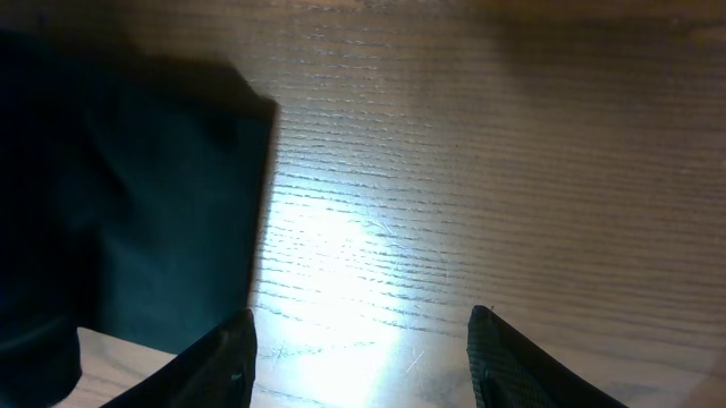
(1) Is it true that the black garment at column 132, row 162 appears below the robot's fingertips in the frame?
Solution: no
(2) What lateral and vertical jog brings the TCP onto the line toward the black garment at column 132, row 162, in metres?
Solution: 0.122 to the left, 0.009 up
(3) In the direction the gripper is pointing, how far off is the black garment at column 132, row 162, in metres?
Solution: 0.114
